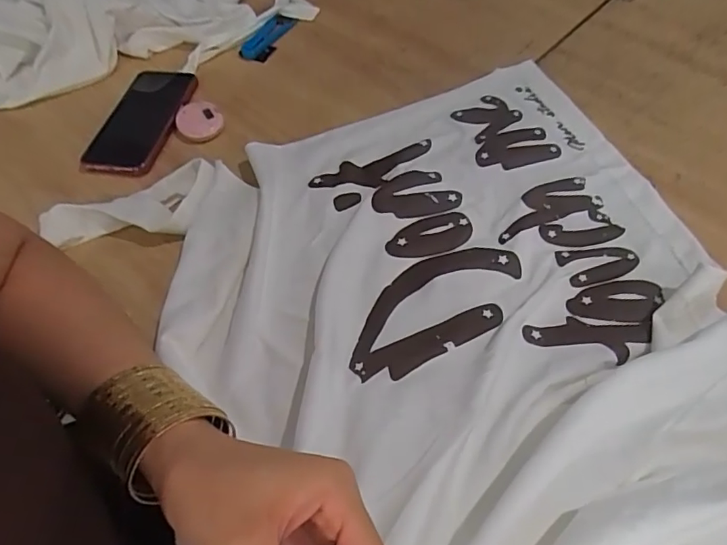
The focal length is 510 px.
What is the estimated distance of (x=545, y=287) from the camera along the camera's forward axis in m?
0.449

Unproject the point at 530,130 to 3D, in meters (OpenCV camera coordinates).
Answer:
(0.185, -0.158, 0.555)

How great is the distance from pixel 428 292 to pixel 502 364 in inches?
3.84

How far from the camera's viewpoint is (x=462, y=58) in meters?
0.644

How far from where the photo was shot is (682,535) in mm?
256

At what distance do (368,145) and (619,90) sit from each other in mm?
300

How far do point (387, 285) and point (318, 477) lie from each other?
26.4 centimetres

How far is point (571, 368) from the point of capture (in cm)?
38.8

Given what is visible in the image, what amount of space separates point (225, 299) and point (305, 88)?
0.315 meters

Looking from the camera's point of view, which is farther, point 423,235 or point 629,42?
point 629,42

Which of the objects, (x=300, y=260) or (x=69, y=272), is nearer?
(x=69, y=272)

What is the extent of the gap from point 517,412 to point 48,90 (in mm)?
680

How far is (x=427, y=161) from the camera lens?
54.5 centimetres

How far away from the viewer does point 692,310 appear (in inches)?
15.78

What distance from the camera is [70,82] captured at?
2.231 ft

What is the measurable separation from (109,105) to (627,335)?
628mm

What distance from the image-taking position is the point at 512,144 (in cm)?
54.7

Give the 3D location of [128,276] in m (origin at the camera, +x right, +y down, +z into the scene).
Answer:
(-0.219, 0.004, 0.507)

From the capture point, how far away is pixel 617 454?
31.7cm

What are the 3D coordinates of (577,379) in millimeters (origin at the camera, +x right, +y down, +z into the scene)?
(164, 82, 379)

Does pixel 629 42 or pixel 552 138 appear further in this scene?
pixel 629 42

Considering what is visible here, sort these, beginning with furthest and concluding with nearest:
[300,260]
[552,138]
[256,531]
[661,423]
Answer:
[552,138]
[300,260]
[661,423]
[256,531]

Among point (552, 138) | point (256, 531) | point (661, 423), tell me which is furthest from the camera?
point (552, 138)
